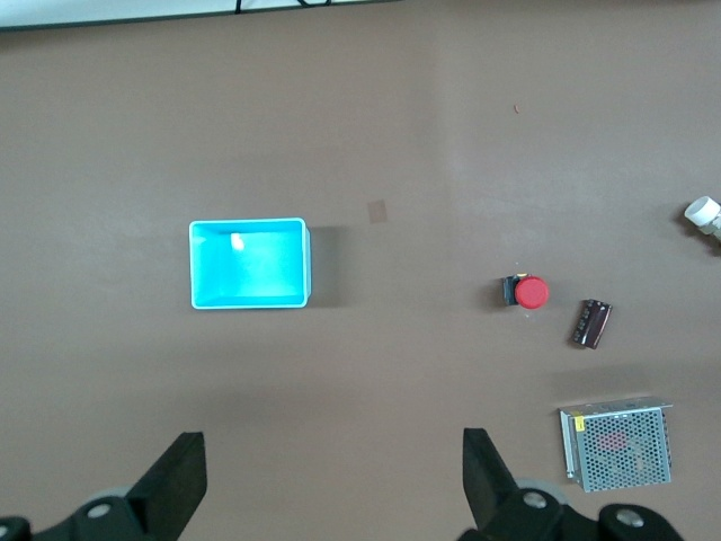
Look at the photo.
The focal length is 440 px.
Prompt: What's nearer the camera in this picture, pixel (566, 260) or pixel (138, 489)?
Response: pixel (138, 489)

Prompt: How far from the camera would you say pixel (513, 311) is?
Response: 0.587 m

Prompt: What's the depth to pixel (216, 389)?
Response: 0.608 m

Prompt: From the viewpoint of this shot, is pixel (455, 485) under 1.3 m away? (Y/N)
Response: Y

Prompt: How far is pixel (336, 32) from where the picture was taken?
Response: 0.589 m

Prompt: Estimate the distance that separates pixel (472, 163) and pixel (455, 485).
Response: 0.438 m

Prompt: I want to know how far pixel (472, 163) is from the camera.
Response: 0.585 m

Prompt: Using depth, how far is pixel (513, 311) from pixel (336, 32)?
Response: 0.448 m

